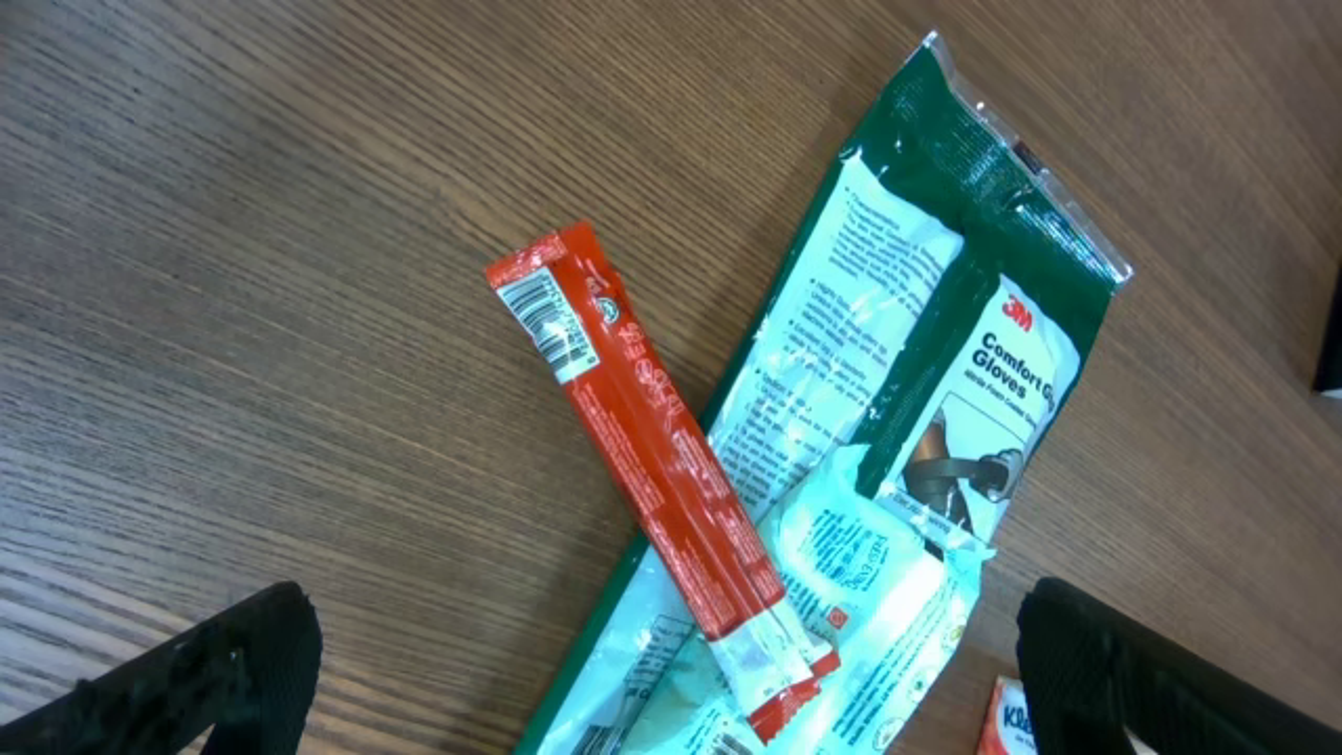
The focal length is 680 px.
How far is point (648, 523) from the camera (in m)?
0.191
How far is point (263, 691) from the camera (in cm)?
7.7
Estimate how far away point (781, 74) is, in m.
0.217
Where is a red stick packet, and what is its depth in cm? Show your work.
Location: (556, 284)
Edge pixels: (533, 243), (805, 701)
Apparent size = √((805 − 533)² + (701 − 243)²) = 533 px
Physical size ≈ 15.2 cm
Depth = focal length × physical size ÷ apparent size = 680 × 15.2 ÷ 533 = 19.4 cm
